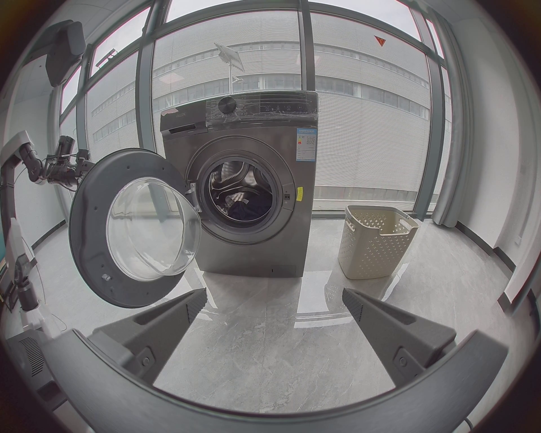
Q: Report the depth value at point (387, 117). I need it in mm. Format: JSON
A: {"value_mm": 925}
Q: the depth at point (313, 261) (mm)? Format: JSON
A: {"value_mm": 871}
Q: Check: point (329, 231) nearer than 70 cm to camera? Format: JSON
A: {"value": false}
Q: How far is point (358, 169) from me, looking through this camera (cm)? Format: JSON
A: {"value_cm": 118.0}
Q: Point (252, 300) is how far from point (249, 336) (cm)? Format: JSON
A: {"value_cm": 17.7}
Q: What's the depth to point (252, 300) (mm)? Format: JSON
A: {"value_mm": 641}
